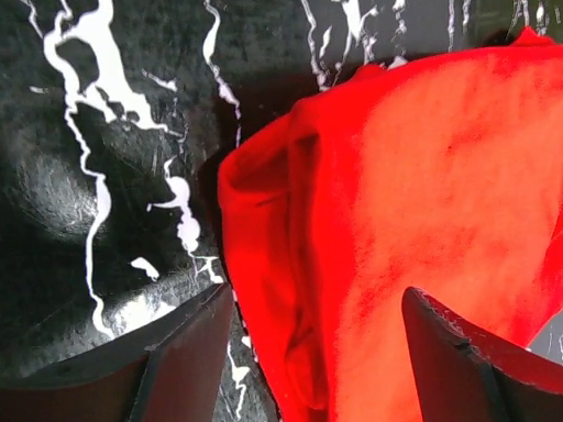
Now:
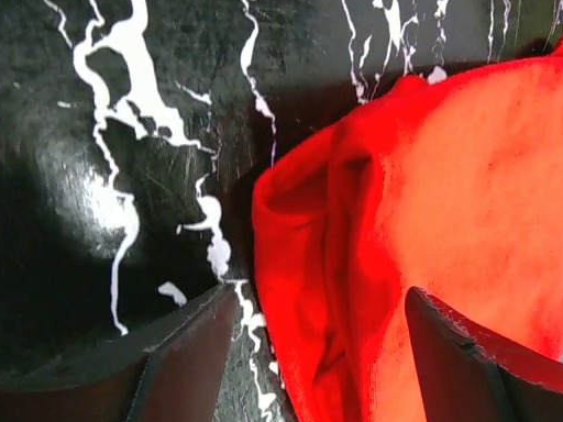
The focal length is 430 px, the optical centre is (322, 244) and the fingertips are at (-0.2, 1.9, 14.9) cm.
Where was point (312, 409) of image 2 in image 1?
[285, 382]
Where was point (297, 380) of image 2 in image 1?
[269, 354]
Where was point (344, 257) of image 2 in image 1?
[306, 234]
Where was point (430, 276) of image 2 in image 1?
[391, 253]
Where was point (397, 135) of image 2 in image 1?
[352, 120]
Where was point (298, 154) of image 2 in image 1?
[261, 137]
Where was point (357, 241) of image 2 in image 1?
[316, 216]
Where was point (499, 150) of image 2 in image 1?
[458, 134]
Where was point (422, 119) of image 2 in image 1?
[376, 105]
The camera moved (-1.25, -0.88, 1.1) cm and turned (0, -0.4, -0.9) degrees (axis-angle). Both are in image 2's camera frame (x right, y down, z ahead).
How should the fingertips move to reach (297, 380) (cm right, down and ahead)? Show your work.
Same point in image 1: (269, 354)
Lens distortion: small
Without the rotation = (269, 354) rotated by (0, 0.4, 0.9) degrees = (270, 353)
Disparity in x = 270 - 297 = -27 px
Pixels from centre = 270 - 322 = -52 px
Depth = (focal length * move right - pixels from centre * move ahead) / disparity = (430 * (-1.25) - (-52) * 1.1) / (-27) = (-537.5 - (-57.2)) / (-27) = -480.3 / (-27) = 17.8 cm
Right of the camera = (x - centre x) * depth / focal length = (297 - 322) * 17.8 / 430 = -1.0 cm
Down from the camera = (y - centre y) * depth / focal length = (380 - 244) * 17.8 / 430 = 5.6 cm
From the fingertips = (right, down, depth) - fingertips = (-1.0, 5.6, 17.8) - (-0.2, 1.9, 14.9) = (-0.8, 3.7, 2.9) cm
Between the fingers? no
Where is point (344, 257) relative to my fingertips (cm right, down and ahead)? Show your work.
Same point in image 1: (306, 234)
Lens distortion: small
Without the rotation = (306, 234) rotated by (0, 0.4, 0.9) degrees = (309, 234)
Disparity in x = 309 - 344 = -35 px
Pixels from centre = 309 - 322 = -13 px
Depth = (focal length * move right - pixels from centre * move ahead) / disparity = (430 * (-1.25) - (-13) * 1.1) / (-35) = (-537.5 - (-14.3)) / (-35) = -523.2 / (-35) = 14.9 cm
Right of the camera = (x - centre x) * depth / focal length = (344 - 322) * 14.9 / 430 = 0.8 cm
Down from the camera = (y - centre y) * depth / focal length = (257 - 244) * 14.9 / 430 = 0.5 cm
From the fingertips = (right, down, depth) - fingertips = (0.8, 0.5, 14.9) - (-0.2, 1.9, 14.9) = (1.0, -1.4, 0.0) cm
Between the fingers? maybe
